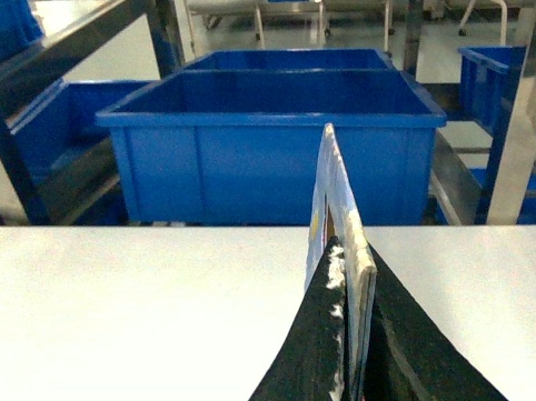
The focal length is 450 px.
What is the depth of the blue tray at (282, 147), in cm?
63.2
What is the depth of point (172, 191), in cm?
65.9
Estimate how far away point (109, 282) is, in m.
0.516
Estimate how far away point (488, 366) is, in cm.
41.1
